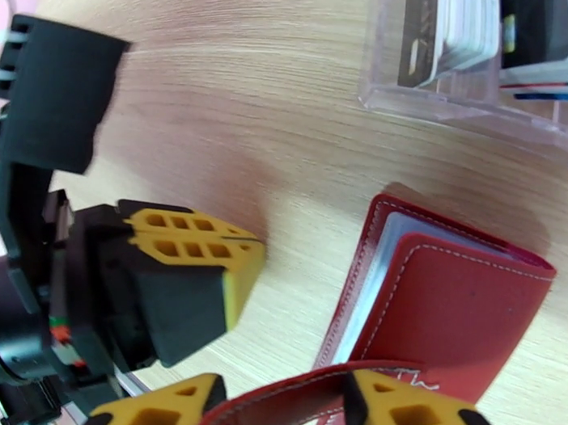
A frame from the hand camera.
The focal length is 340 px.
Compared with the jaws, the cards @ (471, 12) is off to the right.
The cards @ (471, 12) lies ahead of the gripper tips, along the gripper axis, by 1.4 cm.
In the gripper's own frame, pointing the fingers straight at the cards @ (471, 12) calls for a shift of 4.1 cm to the right and 10.0 cm up.
